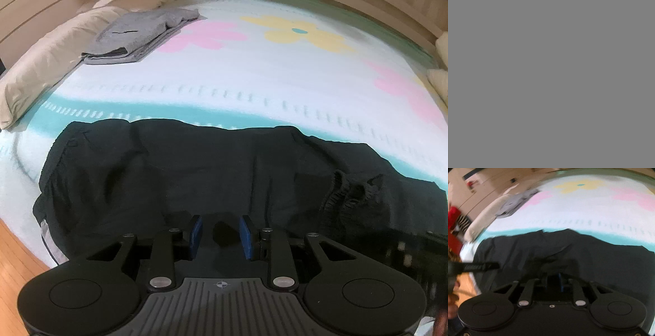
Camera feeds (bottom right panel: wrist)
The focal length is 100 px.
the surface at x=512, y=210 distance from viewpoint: 464 millimeters.
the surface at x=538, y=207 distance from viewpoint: 382 millimeters.
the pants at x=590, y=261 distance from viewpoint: 150 millimeters.
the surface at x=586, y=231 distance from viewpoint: 217 millimeters.
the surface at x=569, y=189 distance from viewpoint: 419 millimeters.
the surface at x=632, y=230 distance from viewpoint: 171 millimeters.
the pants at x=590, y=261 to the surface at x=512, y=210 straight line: 492 millimeters.
